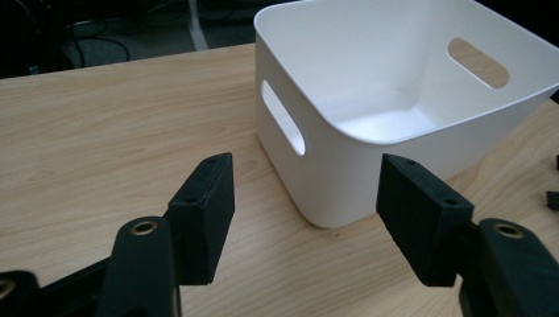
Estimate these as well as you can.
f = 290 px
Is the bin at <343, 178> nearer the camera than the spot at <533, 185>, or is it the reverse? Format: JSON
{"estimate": "bin at <343, 178>"}
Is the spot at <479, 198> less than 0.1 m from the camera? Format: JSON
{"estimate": false}
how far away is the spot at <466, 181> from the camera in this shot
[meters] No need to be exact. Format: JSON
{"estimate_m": 0.34}
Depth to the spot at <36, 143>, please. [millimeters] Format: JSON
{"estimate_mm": 319}
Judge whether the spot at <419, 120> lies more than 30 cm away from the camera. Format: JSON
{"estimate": true}
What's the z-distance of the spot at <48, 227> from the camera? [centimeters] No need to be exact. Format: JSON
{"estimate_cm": 26}
